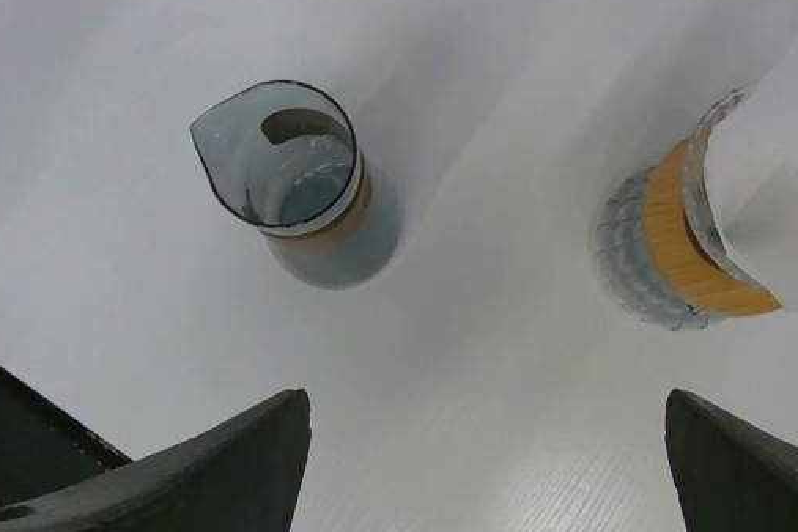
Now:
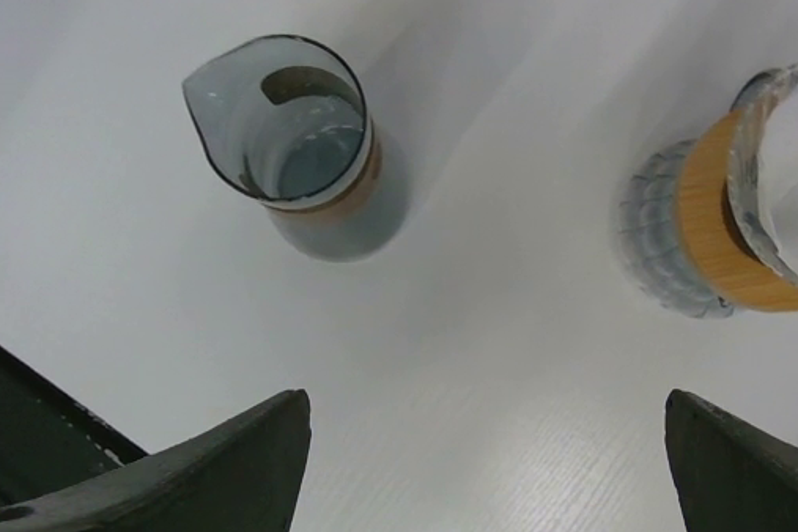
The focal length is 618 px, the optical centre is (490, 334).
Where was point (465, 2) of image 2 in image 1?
[447, 49]
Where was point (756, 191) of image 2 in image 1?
[707, 202]
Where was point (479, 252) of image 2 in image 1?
[467, 276]
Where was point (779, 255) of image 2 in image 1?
[730, 257]
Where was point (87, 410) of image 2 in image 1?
[98, 437]
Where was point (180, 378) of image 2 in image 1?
[186, 403]
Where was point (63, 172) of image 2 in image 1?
[79, 214]
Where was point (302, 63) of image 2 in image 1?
[298, 106]
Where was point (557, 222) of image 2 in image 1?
[540, 246]
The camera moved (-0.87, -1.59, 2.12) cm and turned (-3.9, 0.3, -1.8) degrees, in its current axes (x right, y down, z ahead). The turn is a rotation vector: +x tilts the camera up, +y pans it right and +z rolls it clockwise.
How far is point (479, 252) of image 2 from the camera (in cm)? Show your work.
Match in image 1: (467, 276)
Lens distortion: small
With the camera's turn undone = (467, 276) rotated by (3.9, -0.3, 1.8) degrees = (466, 232)
Disparity in y = 232 - 252 = -20 px
Pixels from centre = 232 - 334 = -102 px
Depth = (focal length · move down - pixels from centre · move ahead) / disparity = (618 · (-1.59) - (-102) · 2.12) / (-20) = (-982.62 - (-216.24)) / (-20) = -766.38 / (-20) = 38.3 cm
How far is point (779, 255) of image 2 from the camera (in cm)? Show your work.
Match in image 1: (730, 257)
Lens distortion: small
With the camera's turn undone = (730, 257) rotated by (3.9, -0.3, 1.8) degrees = (732, 222)
Disparity in x = 732 - 779 = -47 px
Pixels from centre = 732 - 490 = 242 px
Depth = (focal length · move right - pixels from centre · move ahead) / disparity = (618 · (-0.87) - 242 · 2.12) / (-47) = (-537.66 - 513.04) / (-47) = -1050.7 / (-47) = 22.4 cm
